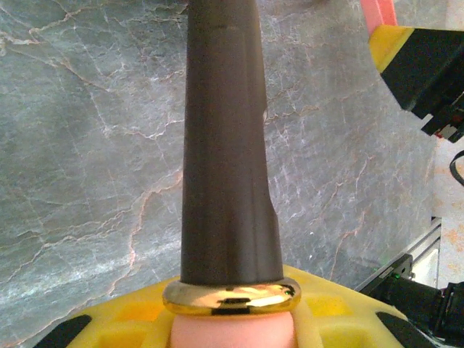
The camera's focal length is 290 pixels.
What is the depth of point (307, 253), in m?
0.280
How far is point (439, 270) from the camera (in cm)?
63.7
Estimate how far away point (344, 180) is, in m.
0.316
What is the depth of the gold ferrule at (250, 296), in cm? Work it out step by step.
Real size: about 2.9 cm
Opposite edges: (163, 299), (300, 295)
Apparent size = sqrt((300 - 163)^2 + (299 - 295)^2) = 137 px
Distance from the camera = focal length * real size / apparent size = 290 * 2.9 / 137 = 6.1 cm
